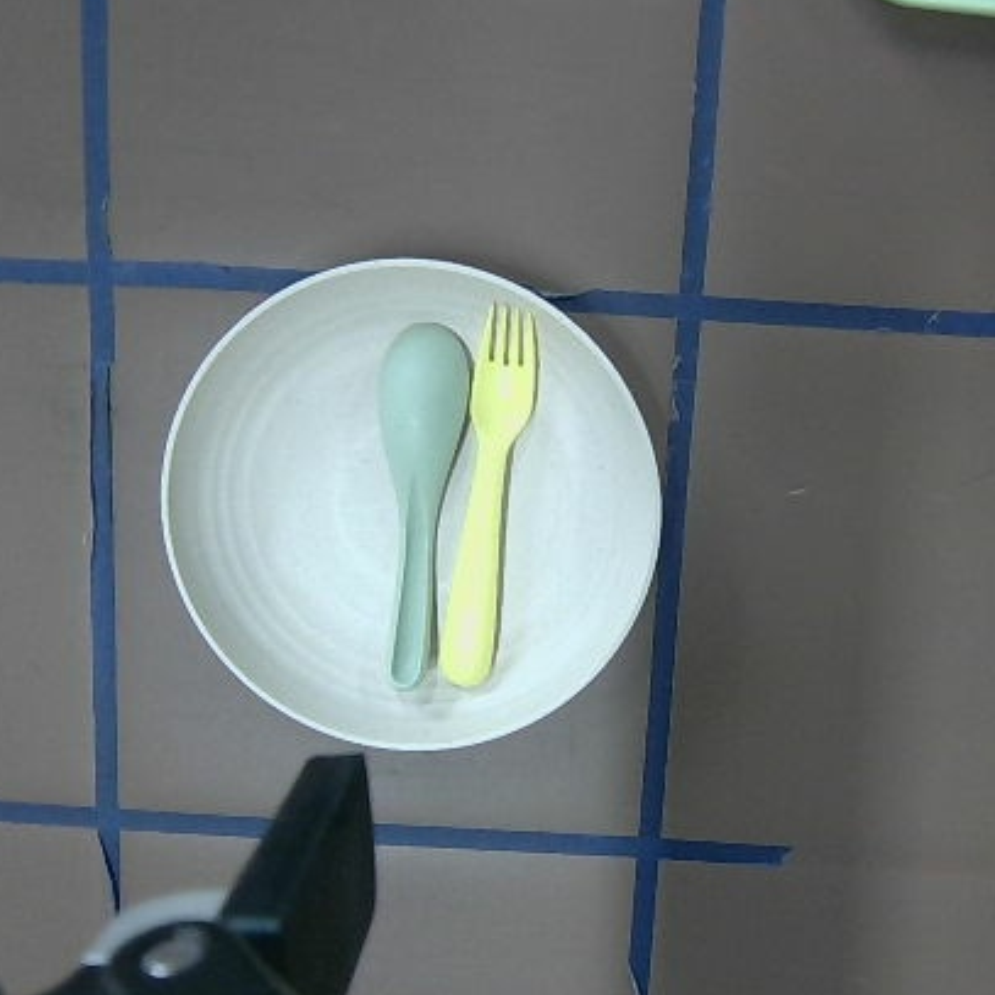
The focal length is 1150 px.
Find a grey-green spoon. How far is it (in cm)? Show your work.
Pixel: (426, 372)
Edge pixels: (425, 323), (425, 673)
Apparent span = 673 - 323 = 350 px
Actual span: about 14.6 cm
Distance = focal length * actual span / apparent span = 1150 * 14.6 / 350 = 48.0 cm
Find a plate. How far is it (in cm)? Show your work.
Pixel: (279, 502)
Edge pixels: (162, 504), (658, 504)
Apparent span = 658 - 162 = 496 px
Actual span: about 19.8 cm
Distance = focal length * actual span / apparent span = 1150 * 19.8 / 496 = 45.9 cm
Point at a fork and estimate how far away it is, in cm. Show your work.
Pixel: (507, 350)
Edge pixels: (461, 686), (515, 308)
Apparent span = sqrt((515 - 461)^2 + (686 - 308)^2) = 382 px
Actual span: about 15.7 cm
Distance = focal length * actual span / apparent span = 1150 * 15.7 / 382 = 47.3 cm
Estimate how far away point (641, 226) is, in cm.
46.0
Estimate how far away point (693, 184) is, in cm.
45.6
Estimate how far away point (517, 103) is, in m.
0.450
